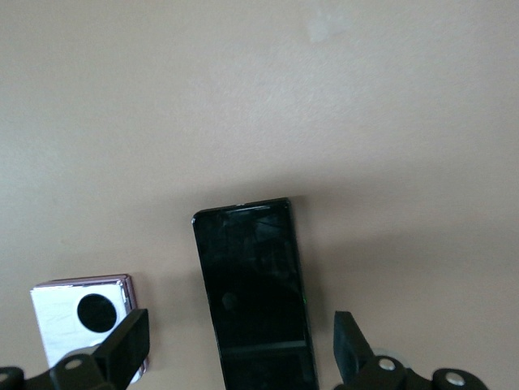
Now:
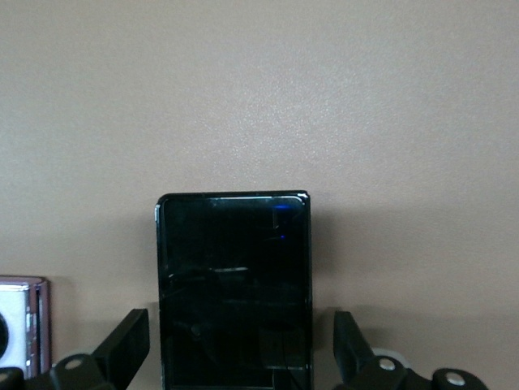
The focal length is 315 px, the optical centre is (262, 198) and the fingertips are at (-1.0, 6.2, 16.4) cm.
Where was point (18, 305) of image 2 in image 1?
[117, 293]
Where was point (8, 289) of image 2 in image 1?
[109, 284]
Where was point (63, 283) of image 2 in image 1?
[139, 276]
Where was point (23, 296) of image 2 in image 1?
[119, 287]
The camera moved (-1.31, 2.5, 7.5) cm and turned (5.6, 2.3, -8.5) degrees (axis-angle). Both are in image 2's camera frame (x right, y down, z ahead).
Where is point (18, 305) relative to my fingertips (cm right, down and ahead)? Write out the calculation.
Match in image 1: (117, 293)
Lens distortion: small
Without the rotation = (117, 293) rotated by (-5.6, -2.3, 8.5) degrees = (81, 305)
Parallax in x = 81 - 18 = 63 px
Pixels from centre = 81 - 262 = -181 px
Depth = (focal length * move right - pixels from centre * move ahead) / parallax = (315 * (-1.31) - (-181) * 7.5) / 63 = (-412.65 - (-1357.5)) / 63 = 944.85 / 63 = 15.0 cm
Right of the camera = (x - centre x) * depth / focal length = (18 - 262) * 15.0 / 315 = -11.6 cm
Down from the camera = (y - centre y) * depth / focal length = (305 - 198) * 15.0 / 315 = 5.1 cm
Offset = (right, down, depth) - fingertips = (-11.6, 5.1, 15.0) - (-1.0, 6.2, 16.4) = (-10.6, -1.1, -1.4) cm
Would closing now pinch that exact spot? no
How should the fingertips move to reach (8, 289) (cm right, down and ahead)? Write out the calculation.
Match in image 1: (109, 284)
Lens distortion: small
Without the rotation = (109, 284) rotated by (-5.6, -2.3, 8.5) degrees = (74, 294)
Parallax in x = 74 - 8 = 66 px
Pixels from centre = 74 - 262 = -188 px
Depth = (focal length * move right - pixels from centre * move ahead) / parallax = (315 * (-1.31) - (-188) * 7.5) / 66 = (-412.65 - (-1410)) / 66 = 997.35 / 66 = 15.1 cm
Right of the camera = (x - centre x) * depth / focal length = (8 - 262) * 15.1 / 315 = -12.2 cm
Down from the camera = (y - centre y) * depth / focal length = (289 - 198) * 15.1 / 315 = 4.4 cm
Offset = (right, down, depth) - fingertips = (-12.2, 4.4, 15.1) - (-1.0, 6.2, 16.4) = (-11.2, -1.8, -1.3) cm
Would closing now pinch that exact spot? no
